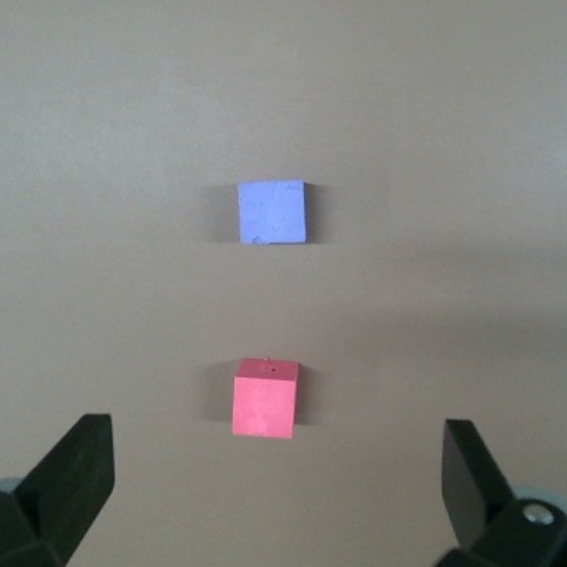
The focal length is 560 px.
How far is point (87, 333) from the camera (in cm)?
60.6
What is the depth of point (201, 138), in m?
0.586
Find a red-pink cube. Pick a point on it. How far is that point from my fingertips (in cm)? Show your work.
Where the fingertips would meet: pixel (278, 451), depth ≈ 16.4 cm
Red-pink cube: pixel (263, 399), depth ≈ 55.0 cm
Ahead = object depth - fingertip depth = 55.0 - 16.4 = 38.6 cm
Right of the fingertips ≈ -3.9 cm
Down from the fingertips ≈ 9.6 cm
Straight-line distance = sqrt(ahead^2 + right^2 + down^2) = sqrt(38.6^2 + (-3.9)^2 + 9.6^2) = 40.0 cm
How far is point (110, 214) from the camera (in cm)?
59.4
